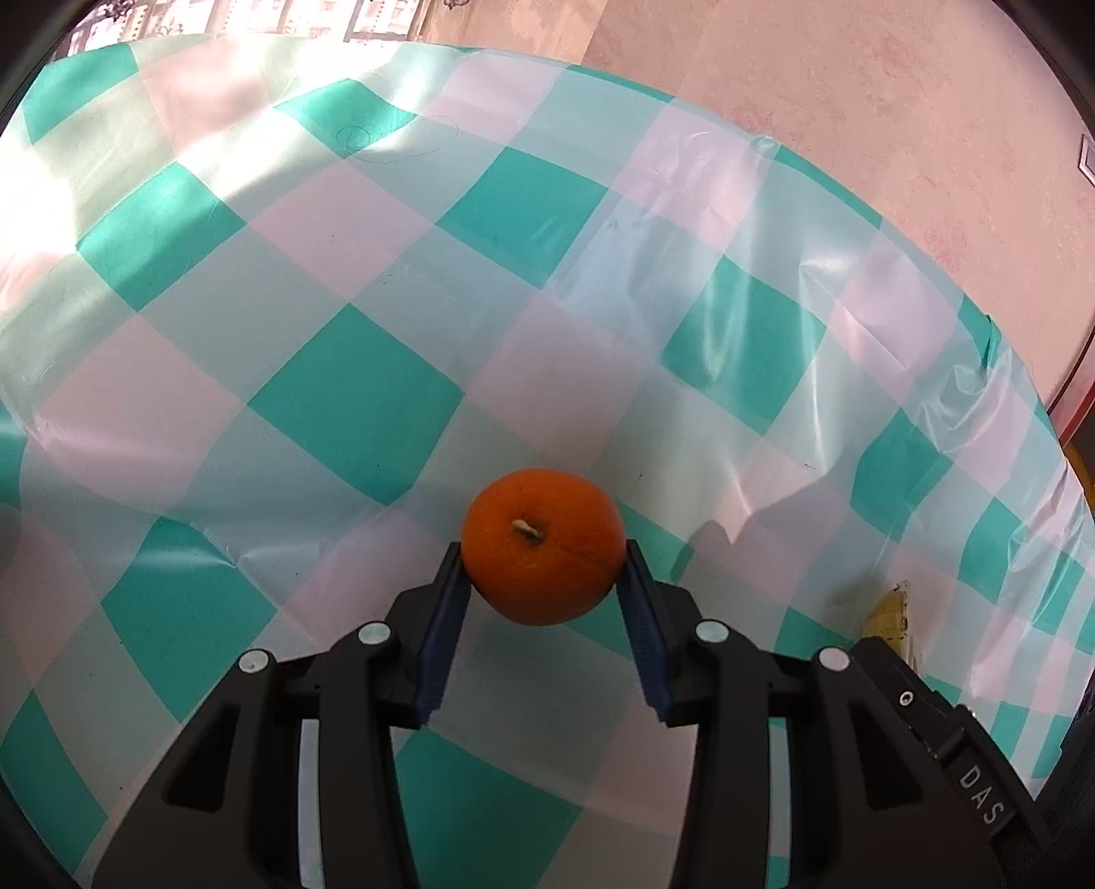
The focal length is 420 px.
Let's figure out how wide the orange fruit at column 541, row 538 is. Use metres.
Something like 0.04 metres.
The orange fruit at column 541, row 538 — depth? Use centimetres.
The orange fruit at column 541, row 538 sits about 10 centimetres away.
